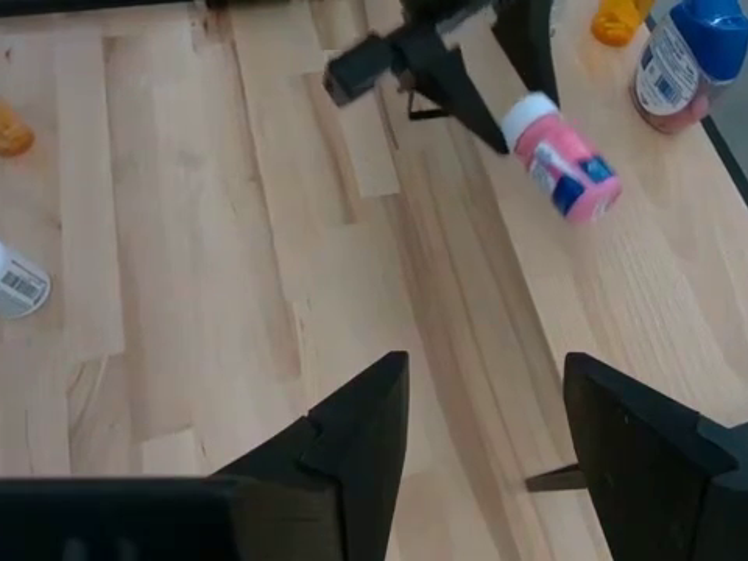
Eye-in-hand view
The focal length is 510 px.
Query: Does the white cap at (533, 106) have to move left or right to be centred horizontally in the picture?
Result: left
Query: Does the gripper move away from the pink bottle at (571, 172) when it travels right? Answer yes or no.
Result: No
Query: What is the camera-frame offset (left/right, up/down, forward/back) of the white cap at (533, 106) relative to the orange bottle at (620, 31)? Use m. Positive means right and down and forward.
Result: [-0.097, 0.110, -0.127]
